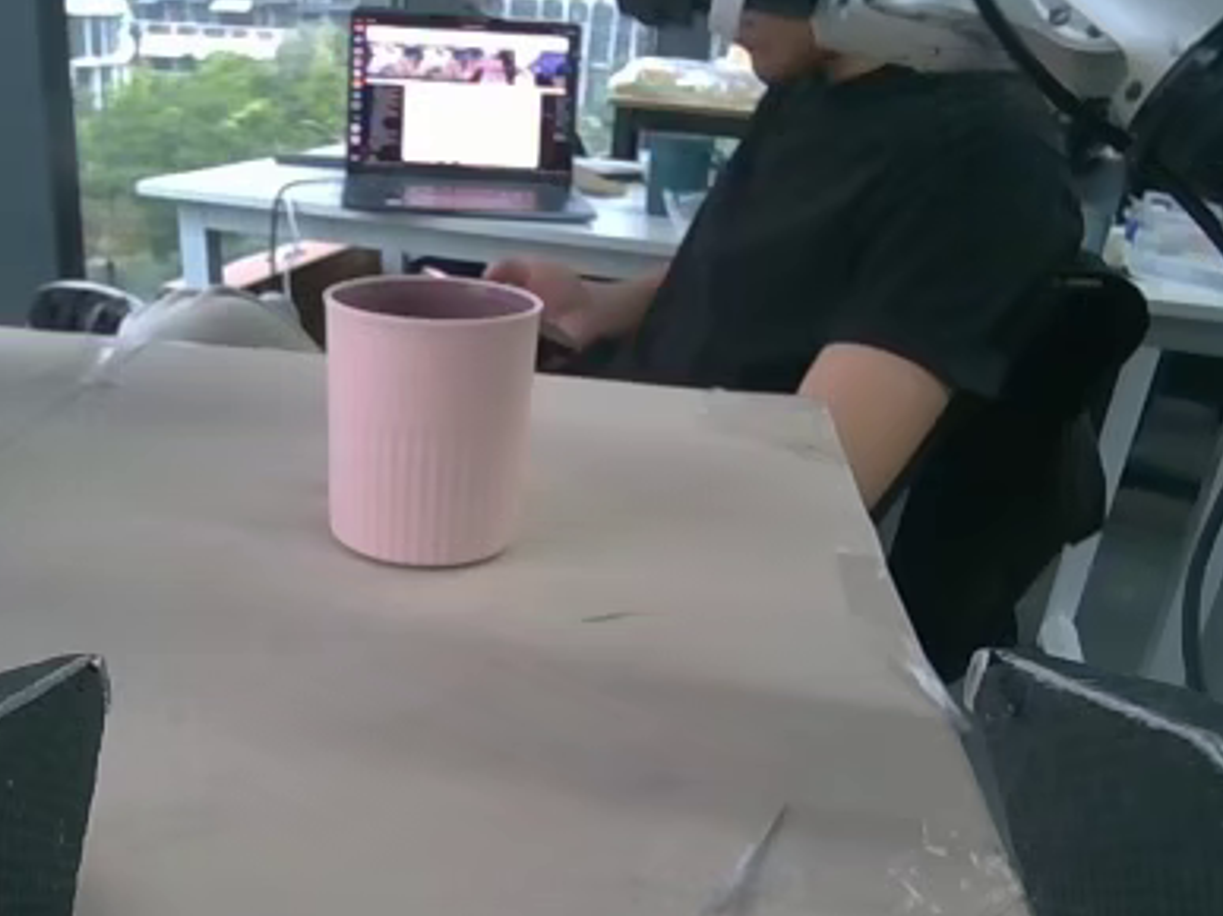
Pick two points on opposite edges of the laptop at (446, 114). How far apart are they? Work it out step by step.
Physical span ~ 28.7 cm
Edges: (350, 109), (577, 121)
Span in pixels = sqrt((577 - 350)**2 + (121 - 109)**2) = 227 px
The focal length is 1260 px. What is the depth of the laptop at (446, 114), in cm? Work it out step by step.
Distance = focal length * physical span / span in pixels = 1260 * 28.7 / 227 = 159.3 cm
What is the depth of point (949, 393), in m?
0.835
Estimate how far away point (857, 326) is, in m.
0.835
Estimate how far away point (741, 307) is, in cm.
88.8
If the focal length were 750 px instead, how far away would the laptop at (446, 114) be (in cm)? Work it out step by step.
Distance = focal length * physical span / span in pixels = 750 * 28.7 / 227 = 94.8 cm
